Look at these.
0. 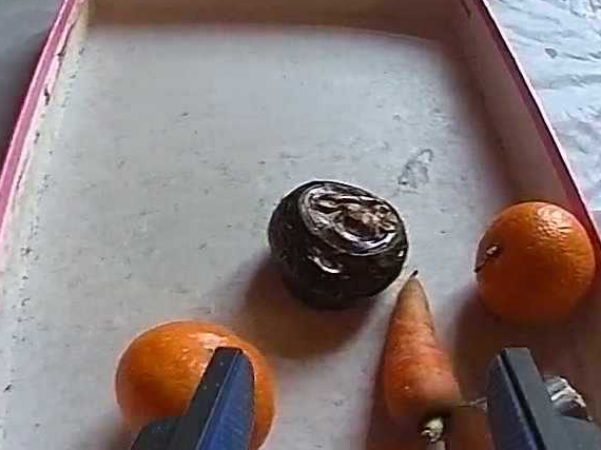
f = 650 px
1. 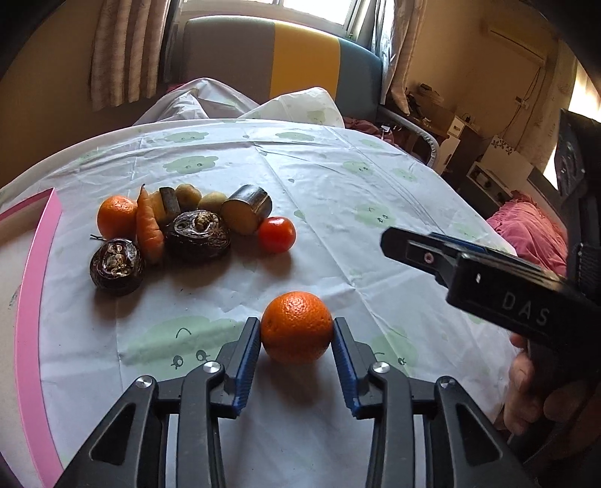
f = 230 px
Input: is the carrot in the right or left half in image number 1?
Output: left
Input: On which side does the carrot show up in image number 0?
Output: right
